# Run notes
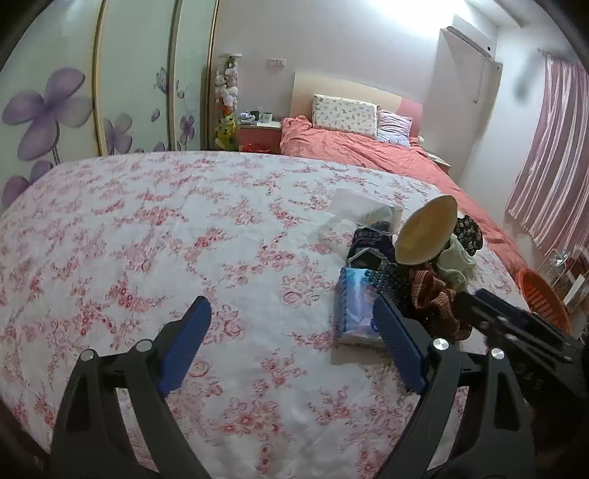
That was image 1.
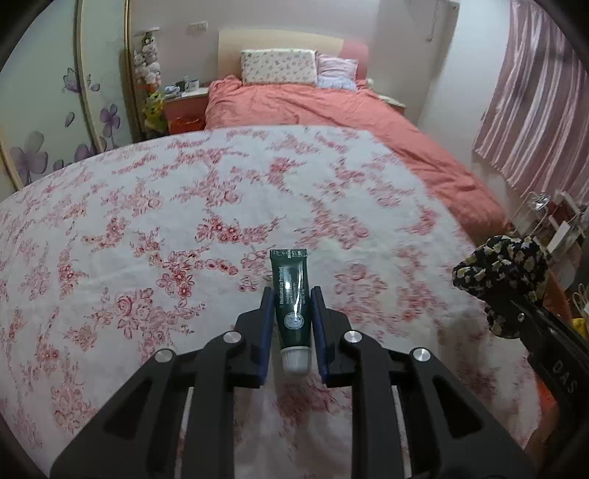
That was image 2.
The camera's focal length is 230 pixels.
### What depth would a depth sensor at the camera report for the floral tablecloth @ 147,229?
16.7 cm

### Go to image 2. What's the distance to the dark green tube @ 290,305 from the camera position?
11.6 cm

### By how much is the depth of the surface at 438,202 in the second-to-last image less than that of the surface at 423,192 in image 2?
5.5 cm

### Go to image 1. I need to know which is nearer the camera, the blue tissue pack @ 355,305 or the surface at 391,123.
The blue tissue pack @ 355,305

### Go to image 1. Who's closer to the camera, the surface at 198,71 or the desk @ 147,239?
The desk @ 147,239

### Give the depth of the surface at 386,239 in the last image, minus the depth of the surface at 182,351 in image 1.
11.4 cm

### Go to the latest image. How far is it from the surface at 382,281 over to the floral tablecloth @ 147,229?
19.8 cm

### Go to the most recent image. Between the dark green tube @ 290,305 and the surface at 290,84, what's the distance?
198.7 cm

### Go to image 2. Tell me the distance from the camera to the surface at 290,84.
158.0 cm

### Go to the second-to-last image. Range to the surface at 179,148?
154.2 cm

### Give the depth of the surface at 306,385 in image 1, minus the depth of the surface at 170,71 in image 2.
-125.7 cm

